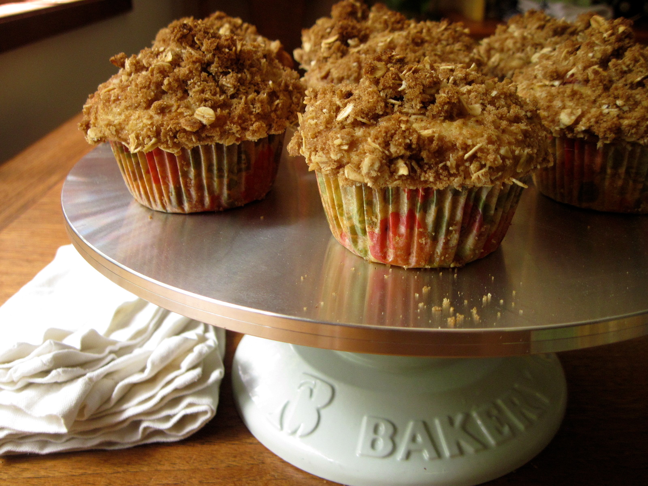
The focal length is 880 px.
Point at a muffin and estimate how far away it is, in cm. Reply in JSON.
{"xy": [420, 159], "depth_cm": 26.8}
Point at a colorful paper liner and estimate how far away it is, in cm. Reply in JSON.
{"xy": [418, 222], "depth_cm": 28.2}
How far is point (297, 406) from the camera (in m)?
0.32
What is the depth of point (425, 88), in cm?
27.6
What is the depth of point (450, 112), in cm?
27.4
